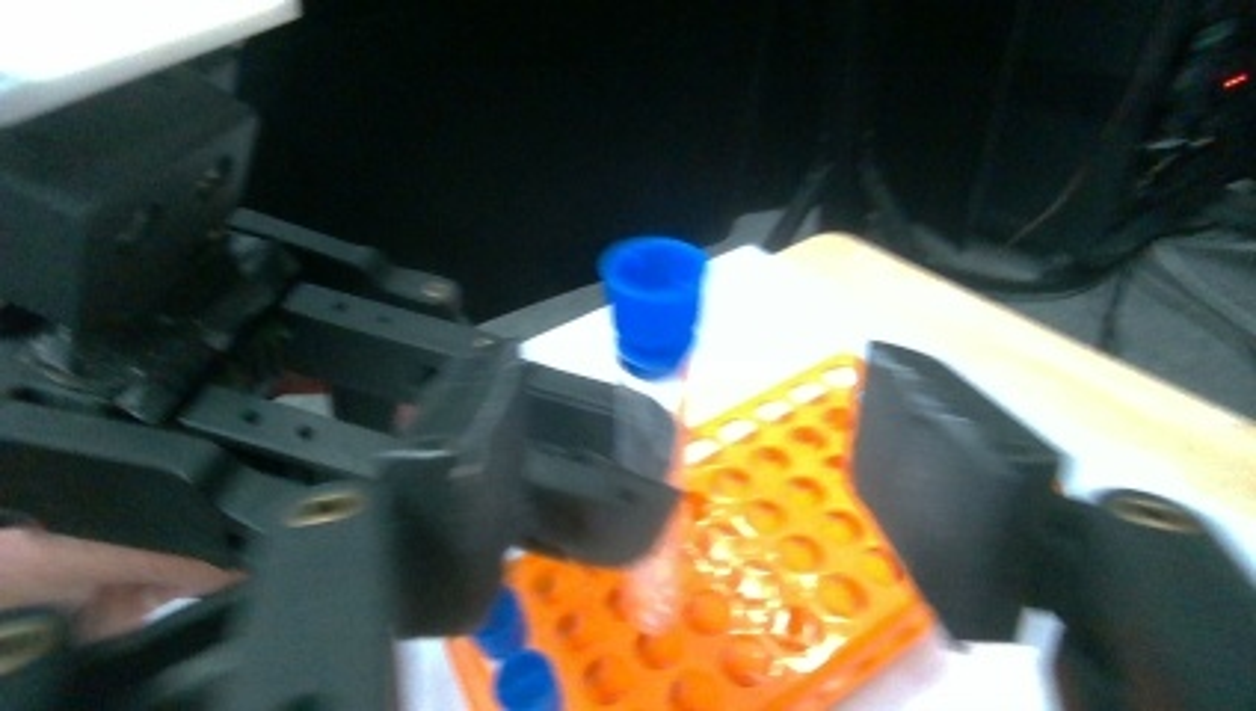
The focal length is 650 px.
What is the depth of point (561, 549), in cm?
12.8
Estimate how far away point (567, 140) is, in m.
1.157
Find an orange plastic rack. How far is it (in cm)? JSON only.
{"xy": [804, 611], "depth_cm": 23.6}
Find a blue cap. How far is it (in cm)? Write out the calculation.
Pixel: (653, 268)
Endpoints: (653, 238), (653, 377)
Apparent size = 377 - 238 = 139 px
Real size ≈ 2.3 cm
Depth = focal length · real size / apparent size = 650 · 2.3 / 139 = 10.8 cm
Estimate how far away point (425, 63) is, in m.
0.952
